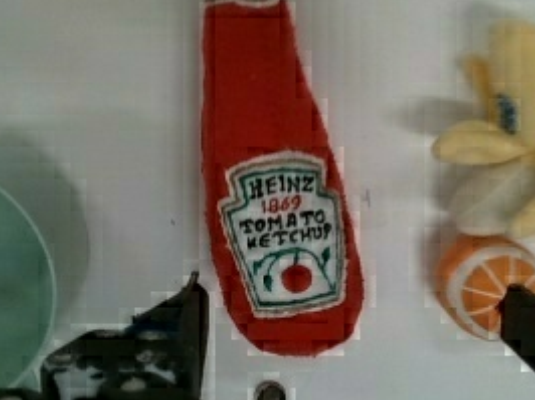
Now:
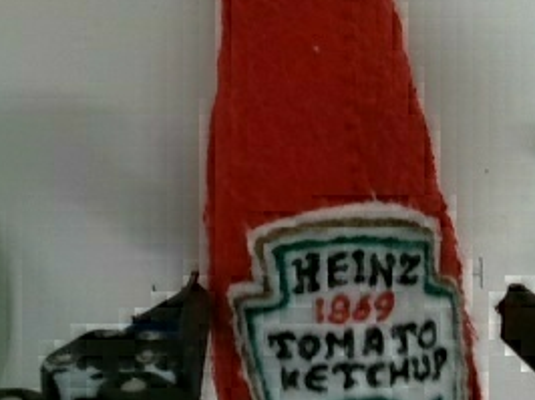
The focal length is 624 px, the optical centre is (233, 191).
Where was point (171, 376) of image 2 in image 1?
on the gripper
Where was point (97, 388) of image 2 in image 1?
on the gripper
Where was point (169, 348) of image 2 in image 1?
on the gripper
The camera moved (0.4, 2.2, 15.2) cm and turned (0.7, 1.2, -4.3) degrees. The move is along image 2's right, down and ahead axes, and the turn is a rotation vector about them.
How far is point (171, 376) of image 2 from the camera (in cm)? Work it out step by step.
Same point in image 1: it moves with the camera, so can't triangulate
Depth ≈ 10.9 cm
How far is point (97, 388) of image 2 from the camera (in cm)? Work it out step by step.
Same point in image 1: it moves with the camera, so can't triangulate
Depth ≈ 10.5 cm
